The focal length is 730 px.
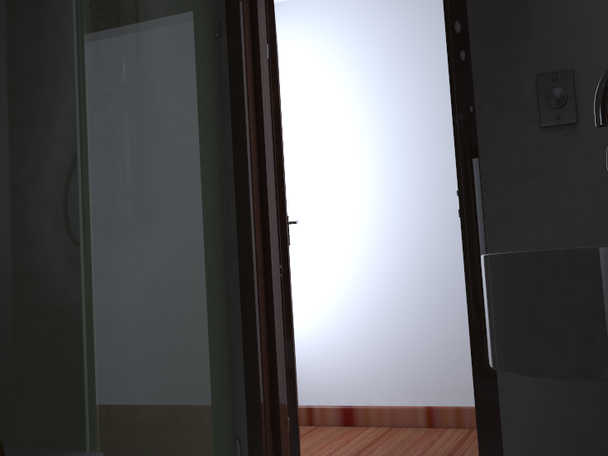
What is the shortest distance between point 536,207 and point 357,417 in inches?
86.5

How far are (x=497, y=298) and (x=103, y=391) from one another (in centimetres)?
128

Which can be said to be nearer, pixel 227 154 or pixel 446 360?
pixel 227 154

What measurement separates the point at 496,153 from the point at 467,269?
0.38 metres

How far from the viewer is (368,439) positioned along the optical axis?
3.73 m

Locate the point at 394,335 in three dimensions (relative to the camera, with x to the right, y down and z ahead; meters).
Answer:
(0.49, 0.59, 3.98)

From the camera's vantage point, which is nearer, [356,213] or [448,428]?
[448,428]

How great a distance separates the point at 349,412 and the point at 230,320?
171 centimetres

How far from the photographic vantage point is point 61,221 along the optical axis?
195 cm

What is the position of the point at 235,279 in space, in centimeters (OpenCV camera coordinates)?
(-24, 18, 259)

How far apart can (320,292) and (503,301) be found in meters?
3.18

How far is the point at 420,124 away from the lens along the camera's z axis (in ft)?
13.0

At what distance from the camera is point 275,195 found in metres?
2.68

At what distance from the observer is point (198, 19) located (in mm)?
2540

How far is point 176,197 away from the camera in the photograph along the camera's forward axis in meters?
2.33

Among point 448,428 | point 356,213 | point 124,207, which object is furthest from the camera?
point 356,213

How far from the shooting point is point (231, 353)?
8.43 feet

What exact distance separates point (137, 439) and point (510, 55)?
1.57 metres

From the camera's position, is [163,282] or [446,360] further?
[446,360]

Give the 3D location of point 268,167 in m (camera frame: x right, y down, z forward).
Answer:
(-0.13, -0.22, 2.65)

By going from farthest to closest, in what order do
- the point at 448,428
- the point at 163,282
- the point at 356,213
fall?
the point at 356,213 → the point at 448,428 → the point at 163,282

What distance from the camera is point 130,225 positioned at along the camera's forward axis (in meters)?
2.12

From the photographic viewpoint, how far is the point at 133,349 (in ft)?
6.85
